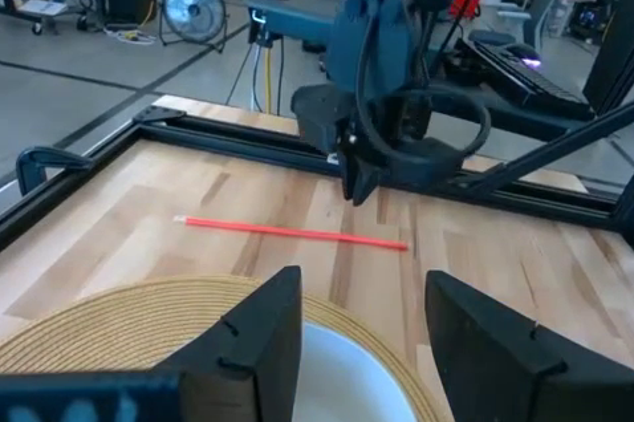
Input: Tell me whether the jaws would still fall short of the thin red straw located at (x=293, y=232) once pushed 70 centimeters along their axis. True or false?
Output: False
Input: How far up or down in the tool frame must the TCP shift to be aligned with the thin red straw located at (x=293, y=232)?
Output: The gripper should go 137 millimeters down.
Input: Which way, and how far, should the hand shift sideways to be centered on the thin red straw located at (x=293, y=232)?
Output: Something like 54 millimeters to the left.
